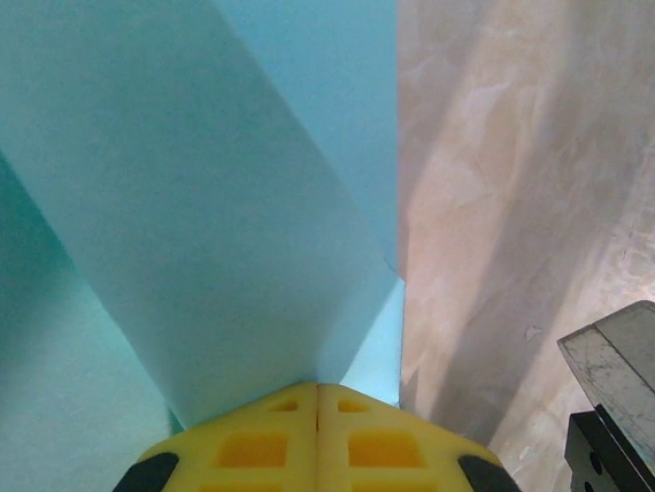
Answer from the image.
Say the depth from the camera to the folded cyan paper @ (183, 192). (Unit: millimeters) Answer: Approx. 63 millimeters
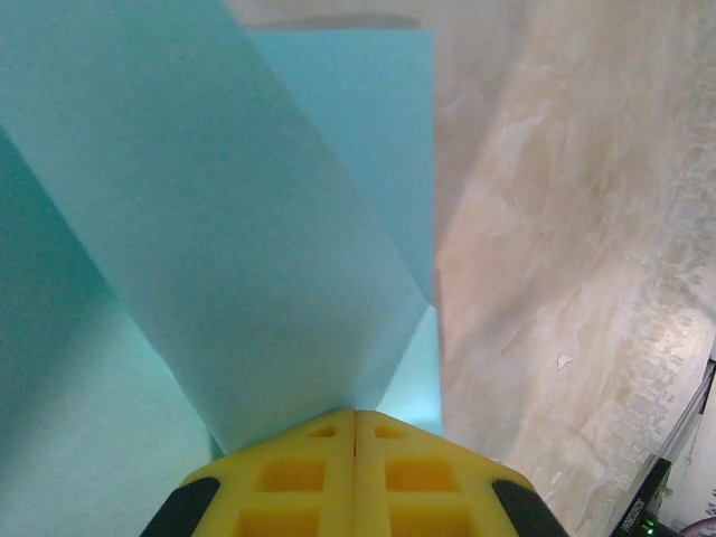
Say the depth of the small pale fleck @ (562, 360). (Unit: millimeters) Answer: Approx. 174 millimeters
